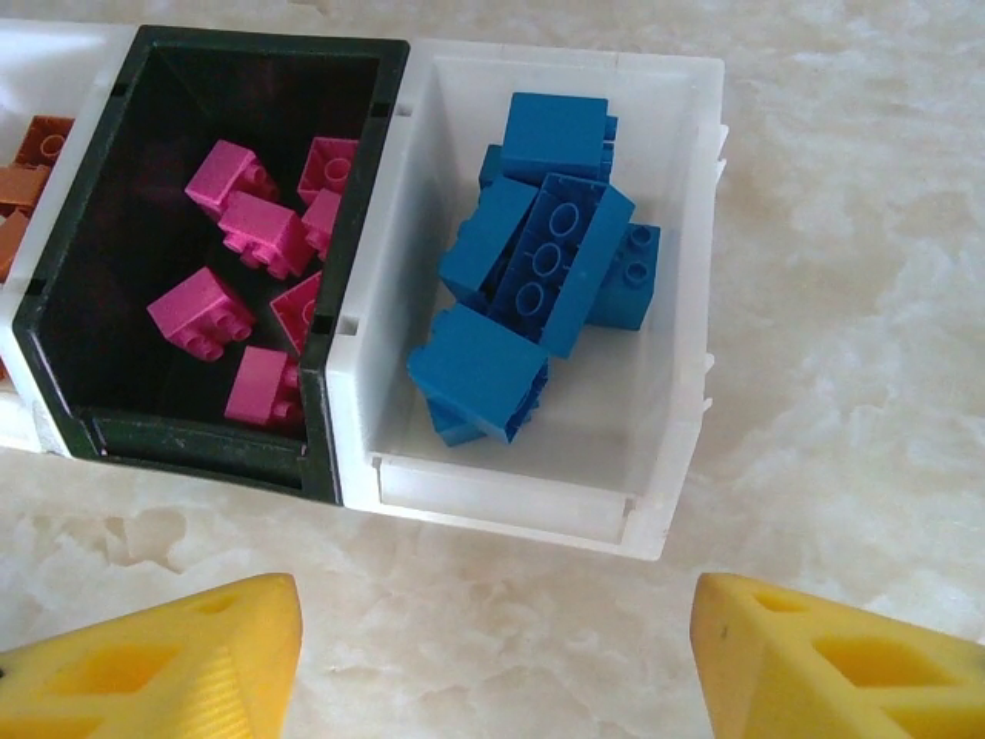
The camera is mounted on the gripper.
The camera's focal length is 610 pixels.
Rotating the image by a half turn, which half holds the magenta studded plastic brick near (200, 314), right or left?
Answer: Right
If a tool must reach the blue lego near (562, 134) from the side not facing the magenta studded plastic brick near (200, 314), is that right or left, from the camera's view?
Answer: Right
